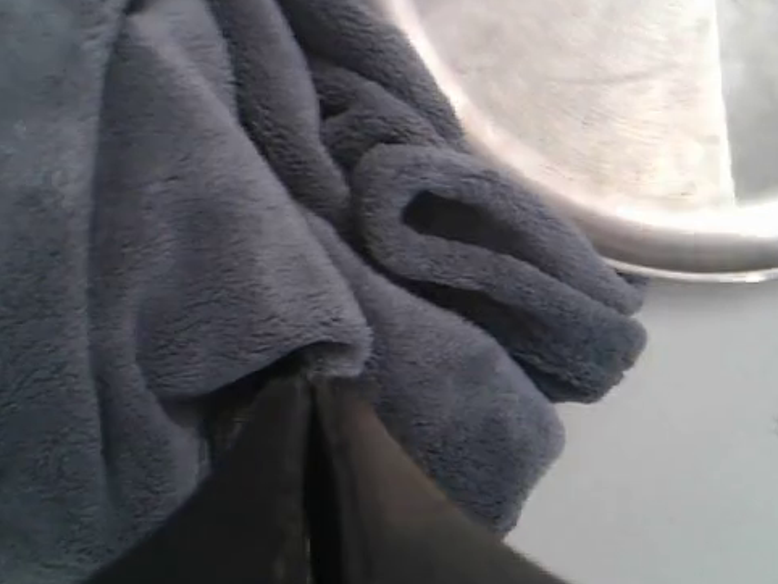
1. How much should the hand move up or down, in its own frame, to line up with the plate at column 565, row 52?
42 mm up
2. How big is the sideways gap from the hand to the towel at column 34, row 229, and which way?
66 mm to the left
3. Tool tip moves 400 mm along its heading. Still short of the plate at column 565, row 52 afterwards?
no
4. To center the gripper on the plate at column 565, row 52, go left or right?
right
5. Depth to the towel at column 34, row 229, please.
around 191 mm
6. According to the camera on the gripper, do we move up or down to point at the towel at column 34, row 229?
up
